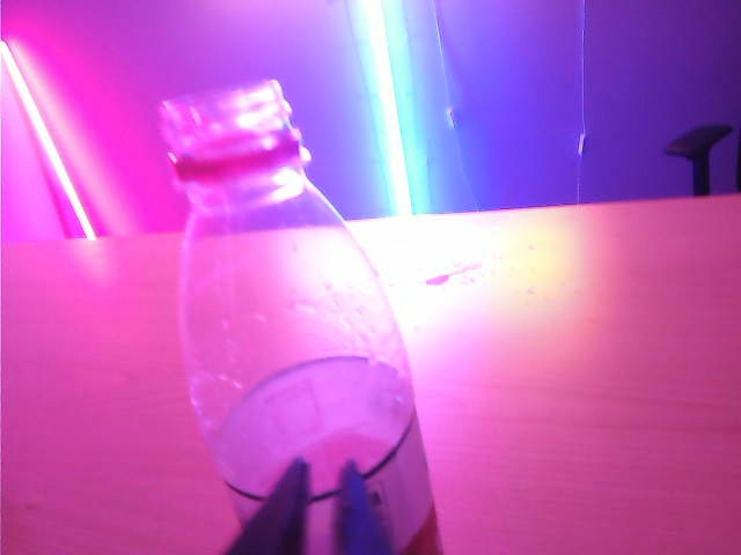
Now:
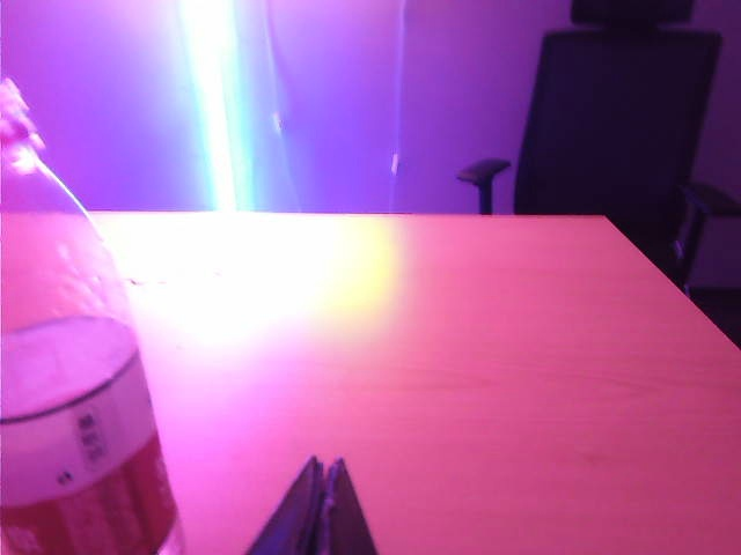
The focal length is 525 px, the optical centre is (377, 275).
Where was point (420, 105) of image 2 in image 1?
[610, 77]
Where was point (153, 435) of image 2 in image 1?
[431, 507]
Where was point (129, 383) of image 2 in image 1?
[409, 448]
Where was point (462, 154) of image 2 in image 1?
[664, 125]
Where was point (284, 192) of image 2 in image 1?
[459, 189]
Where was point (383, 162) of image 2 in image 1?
[567, 146]
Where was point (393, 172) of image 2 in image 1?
[579, 156]
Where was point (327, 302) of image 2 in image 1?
[553, 311]
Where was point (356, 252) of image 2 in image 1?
[575, 250]
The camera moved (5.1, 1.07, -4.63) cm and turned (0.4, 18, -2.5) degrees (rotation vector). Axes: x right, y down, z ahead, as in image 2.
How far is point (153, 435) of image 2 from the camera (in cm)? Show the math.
In image 1: (431, 507)
Lens distortion: small
With the camera's turn undone = (431, 507) rotated by (-0.4, -18, 2.5) degrees = (253, 515)
Parallax in x = 253 − 153 = 100 px
Pixels from centre = 253 − 377 = -124 px
Depth = (focal length × move right − pixels from centre × move ahead) ÷ parallax = (525 × 5.1 − (-124) × (-4.63)) ÷ 100 = (2677.5 − 574.12) ÷ 100 = 2103.38 ÷ 100 = 21.0 cm
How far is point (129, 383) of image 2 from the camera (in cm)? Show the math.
In image 1: (409, 448)
Lens distortion: small
With the camera's turn undone = (409, 448) rotated by (-0.4, -18, 2.5) degrees = (233, 456)
Parallax in x = 233 − 129 = 104 px
Pixels from centre = 233 − 377 = -144 px
Depth = (focal length × move right − pixels from centre × move ahead) ÷ parallax = (525 × 5.1 − (-144) × (-4.63)) ÷ 104 = (2677.5 − 666.72) ÷ 104 = 2010.78 ÷ 104 = 19.3 cm
